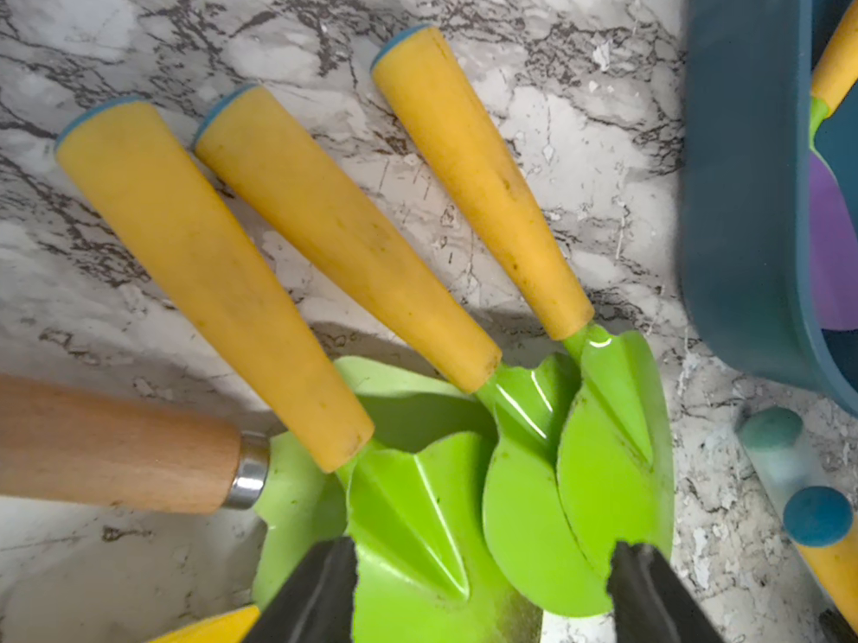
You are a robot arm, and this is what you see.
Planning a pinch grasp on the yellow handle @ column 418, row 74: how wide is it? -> 2.1 centimetres.
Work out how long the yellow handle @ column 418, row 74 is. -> 10.0 centimetres.
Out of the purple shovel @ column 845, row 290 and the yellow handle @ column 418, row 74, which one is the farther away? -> The purple shovel.
